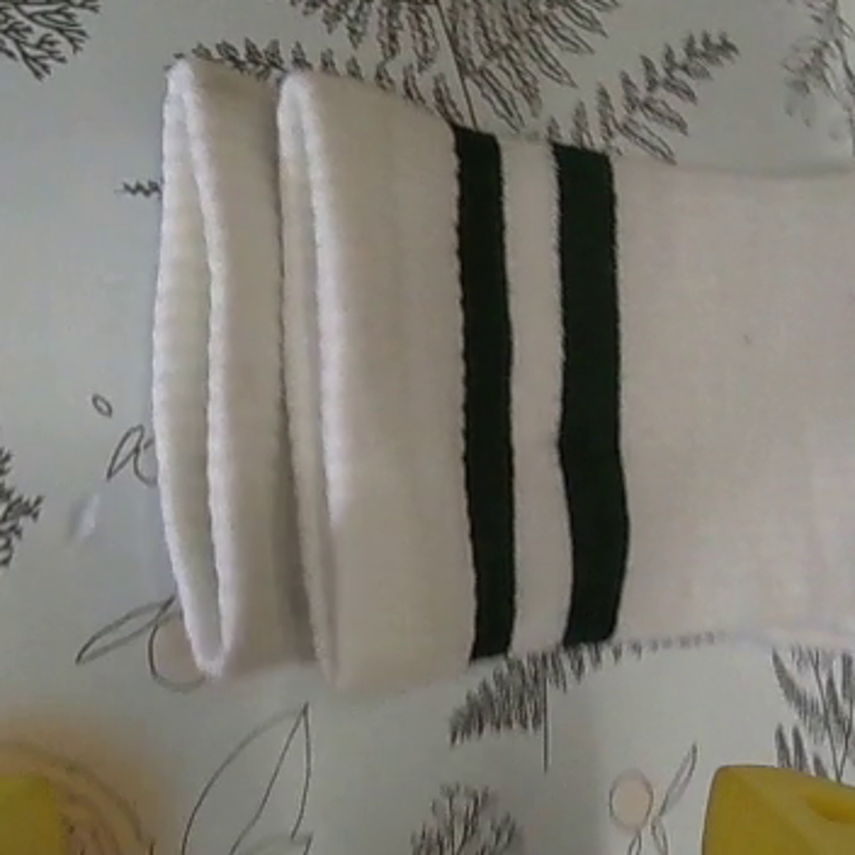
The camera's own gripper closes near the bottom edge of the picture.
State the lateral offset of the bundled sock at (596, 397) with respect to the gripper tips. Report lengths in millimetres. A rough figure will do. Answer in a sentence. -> With respect to the gripper tips, the lateral displacement of the bundled sock at (596, 397) is 31 millimetres right.
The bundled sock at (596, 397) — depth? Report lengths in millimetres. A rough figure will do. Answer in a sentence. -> Relative to the camera, the bundled sock at (596, 397) sits at a depth of 135 millimetres.
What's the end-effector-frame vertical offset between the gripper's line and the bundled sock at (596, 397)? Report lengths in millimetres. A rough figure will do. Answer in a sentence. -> The up/down offset of the bundled sock at (596, 397) from the tool axis, in the end effector's frame, is 22 millimetres up.
